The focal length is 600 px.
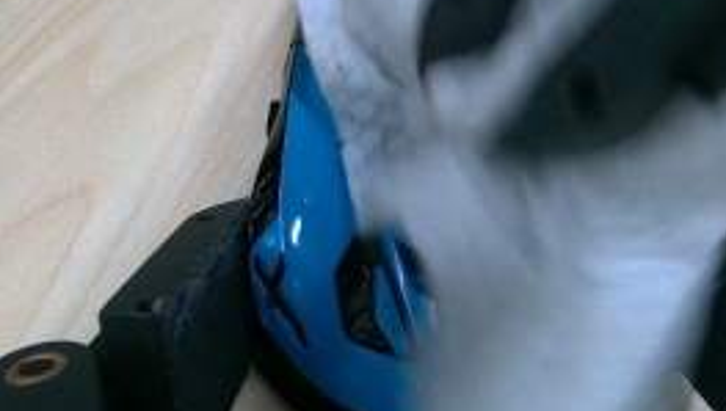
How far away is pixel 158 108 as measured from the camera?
0.13 meters

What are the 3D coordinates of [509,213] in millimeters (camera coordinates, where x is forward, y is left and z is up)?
(65, -16, -1)

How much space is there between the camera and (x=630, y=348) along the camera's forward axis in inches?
2.66

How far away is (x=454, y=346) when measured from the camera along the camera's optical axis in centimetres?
7.3

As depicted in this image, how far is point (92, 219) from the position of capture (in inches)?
4.66

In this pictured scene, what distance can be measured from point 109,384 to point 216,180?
2.55 inches

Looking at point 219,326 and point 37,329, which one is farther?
point 37,329

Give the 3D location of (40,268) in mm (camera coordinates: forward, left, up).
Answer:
(115, 59, -12)

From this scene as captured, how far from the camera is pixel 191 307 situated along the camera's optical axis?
0.217ft

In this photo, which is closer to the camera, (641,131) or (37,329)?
(641,131)

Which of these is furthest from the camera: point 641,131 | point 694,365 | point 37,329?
point 37,329

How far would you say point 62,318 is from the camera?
0.11 m

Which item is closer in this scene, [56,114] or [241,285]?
[241,285]

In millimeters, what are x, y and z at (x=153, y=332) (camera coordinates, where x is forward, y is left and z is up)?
(61, 21, -13)

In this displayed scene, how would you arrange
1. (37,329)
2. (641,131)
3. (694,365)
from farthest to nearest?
(37,329), (694,365), (641,131)

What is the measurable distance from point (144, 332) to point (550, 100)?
0.05m

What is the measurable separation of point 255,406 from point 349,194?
0.137ft

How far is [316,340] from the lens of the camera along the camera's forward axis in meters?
0.08

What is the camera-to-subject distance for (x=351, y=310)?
0.08 metres

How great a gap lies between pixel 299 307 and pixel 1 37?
10.7cm

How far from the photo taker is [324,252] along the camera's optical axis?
0.265 ft

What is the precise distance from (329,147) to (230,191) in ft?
0.13
